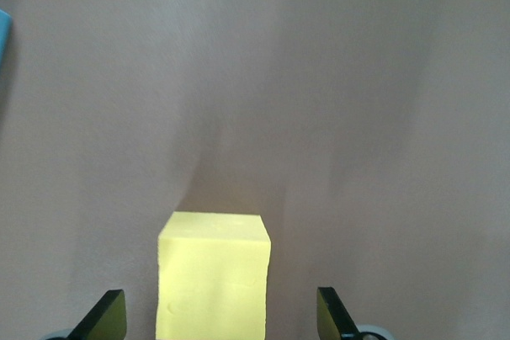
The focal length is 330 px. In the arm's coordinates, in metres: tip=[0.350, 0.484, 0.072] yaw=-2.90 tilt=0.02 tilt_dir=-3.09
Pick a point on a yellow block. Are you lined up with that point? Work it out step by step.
Yellow block: at (213, 277)
Going straight down, the gripper lands at: (222, 281)
Offset right in the picture ≈ -0.005 m
Offset up in the picture ≈ 0.002 m
Picture right, in the arm's axes = (cos(yaw), sin(yaw)) = (cos(-2.90), sin(-2.90)) = (-0.971, -0.239)
Picture up, in the arm's axes = (-sin(yaw), cos(yaw)) = (0.239, -0.971)
Move = offset right * picture right + offset up * picture up = -0.005 * (-0.971, -0.239) + 0.002 * (0.239, -0.971) = (0.005, -0.001) m
Target = tip + move = (0.350, 0.484) + (0.005, -0.001) = (0.355, 0.483) m
Distance to move = sqrt(0.005^2 + (-0.001)^2) = 0.005 m
Lined up (within 0.02 m)? 0.005 < 0.02, so yes
